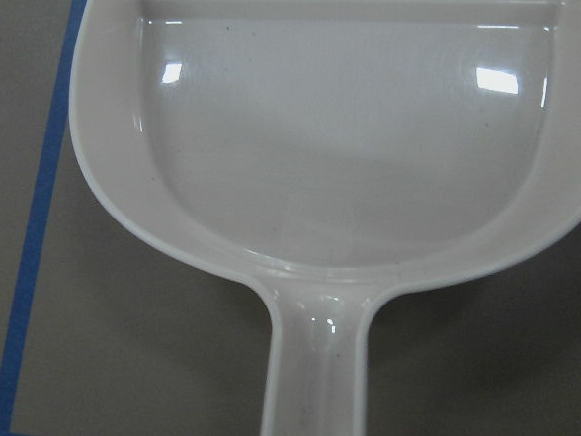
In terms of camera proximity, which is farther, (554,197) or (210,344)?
(210,344)

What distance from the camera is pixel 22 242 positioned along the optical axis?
0.753 feet

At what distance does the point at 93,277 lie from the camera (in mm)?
223

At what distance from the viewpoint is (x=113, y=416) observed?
0.686 ft

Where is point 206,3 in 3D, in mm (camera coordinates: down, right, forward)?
(-112, -44, 243)

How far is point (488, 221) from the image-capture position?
0.683 feet

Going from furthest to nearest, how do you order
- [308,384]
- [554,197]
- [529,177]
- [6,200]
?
1. [6,200]
2. [529,177]
3. [554,197]
4. [308,384]

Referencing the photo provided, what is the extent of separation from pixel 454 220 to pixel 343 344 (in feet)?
0.313

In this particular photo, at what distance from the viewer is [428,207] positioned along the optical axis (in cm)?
21.2

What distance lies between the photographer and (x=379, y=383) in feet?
0.659

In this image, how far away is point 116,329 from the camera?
0.711 feet

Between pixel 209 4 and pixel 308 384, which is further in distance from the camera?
pixel 209 4

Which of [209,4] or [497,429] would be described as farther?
[209,4]

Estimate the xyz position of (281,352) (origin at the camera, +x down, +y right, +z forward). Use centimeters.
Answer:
(4.0, -0.3, 13.7)

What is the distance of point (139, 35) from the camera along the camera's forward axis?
0.241 m

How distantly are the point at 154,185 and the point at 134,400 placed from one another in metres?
0.099

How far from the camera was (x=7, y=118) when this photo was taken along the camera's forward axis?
244 mm

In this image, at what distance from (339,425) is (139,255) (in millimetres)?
129

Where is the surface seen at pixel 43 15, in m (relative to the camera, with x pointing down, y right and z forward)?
(-0.111, -0.135, 0.254)

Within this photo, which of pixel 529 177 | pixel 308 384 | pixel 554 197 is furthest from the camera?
pixel 529 177

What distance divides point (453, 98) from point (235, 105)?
10.6 cm

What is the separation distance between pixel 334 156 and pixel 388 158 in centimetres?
2.6

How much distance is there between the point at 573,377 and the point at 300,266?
12.7 cm
